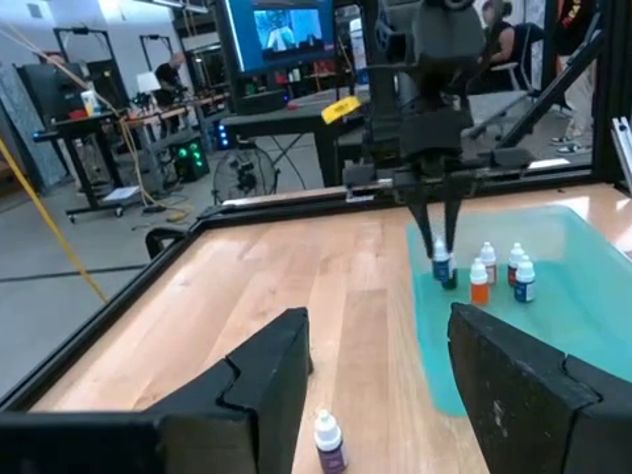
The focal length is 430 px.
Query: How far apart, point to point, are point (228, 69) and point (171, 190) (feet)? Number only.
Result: 12
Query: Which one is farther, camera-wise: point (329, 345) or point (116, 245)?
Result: point (116, 245)
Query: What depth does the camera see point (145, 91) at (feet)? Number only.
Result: 15
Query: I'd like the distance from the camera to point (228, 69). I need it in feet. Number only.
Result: 4
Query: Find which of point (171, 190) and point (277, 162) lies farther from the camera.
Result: point (171, 190)
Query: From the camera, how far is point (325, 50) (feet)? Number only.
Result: 5
